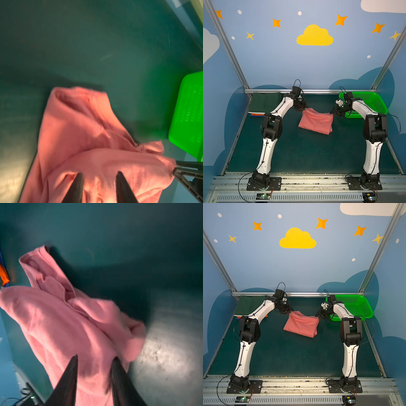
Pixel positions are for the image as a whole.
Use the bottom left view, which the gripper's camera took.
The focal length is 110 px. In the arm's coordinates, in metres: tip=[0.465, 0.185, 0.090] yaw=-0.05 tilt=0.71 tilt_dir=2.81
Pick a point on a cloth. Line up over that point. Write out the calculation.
Cloth: pixel (70, 317)
Going straight down, the gripper lands at: (91, 363)
Error right in the picture ≈ -0.043 m
Error up in the picture ≈ 0.021 m
Picture right, in the arm's axes = (cos(yaw), sin(yaw)) = (cos(-0.05), sin(-0.05)) = (0.999, -0.050)
Picture up, in the arm's axes = (-sin(yaw), cos(yaw)) = (0.050, 0.999)
Move = error right · picture right + error up · picture up = -0.043 · (0.999, -0.050) + 0.021 · (0.050, 0.999) = (-0.042, 0.023) m
New position = tip + move = (0.465, 0.185) + (-0.042, 0.023) = (0.423, 0.208) m
Length of the move = √((-0.042)² + 0.023²) = 0.048 m
Lined up already (within 0.02 m)? 0.048 ≥ 0.02, so no
